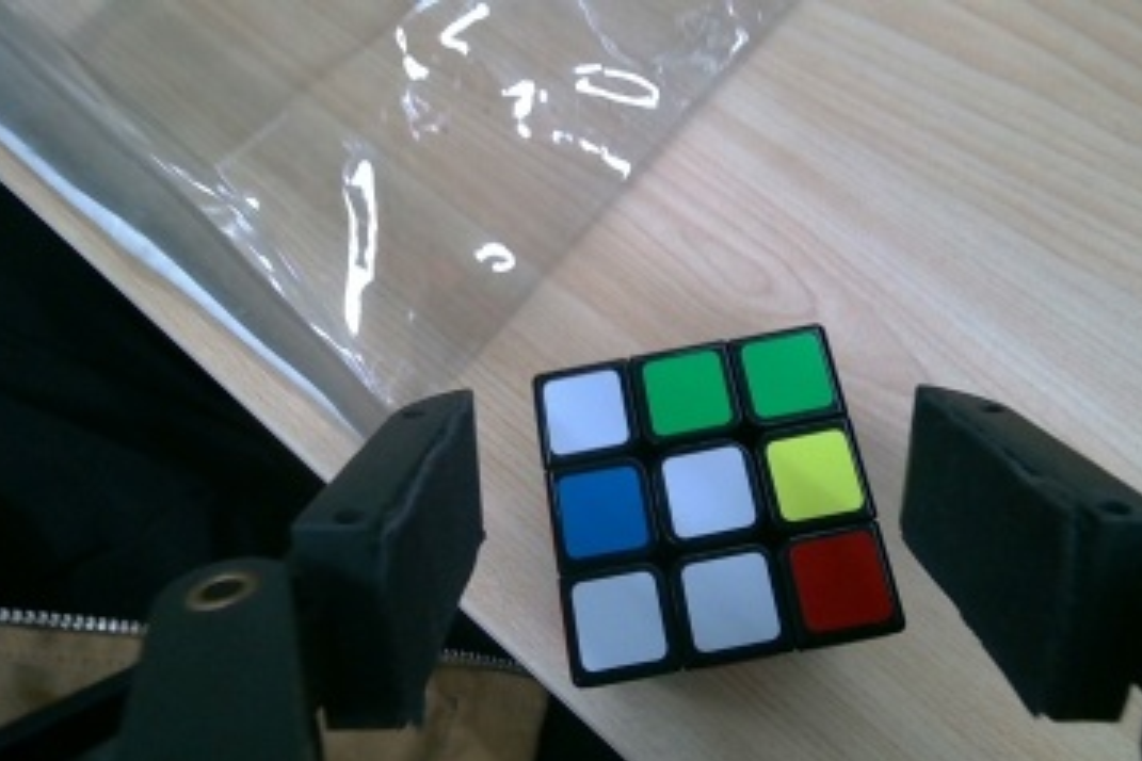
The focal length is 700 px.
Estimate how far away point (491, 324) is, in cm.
20.0
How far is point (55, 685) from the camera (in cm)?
19.4
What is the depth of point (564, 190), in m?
0.213
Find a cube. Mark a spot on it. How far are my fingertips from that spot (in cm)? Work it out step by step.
Where the fingertips would meet: pixel (687, 423), depth ~ 11.2 cm
Cube: pixel (718, 506), depth ~ 13.4 cm
Forward = object depth - fingertip depth = 13.4 - 11.2 = 2.2 cm
Right of the fingertips ~ 0.8 cm
Down from the fingertips ~ 1.7 cm
Total distance = sqrt(forward**2 + right**2 + down**2) = sqrt(2.2**2 + 0.8**2 + 1.7**2) = 2.9 cm
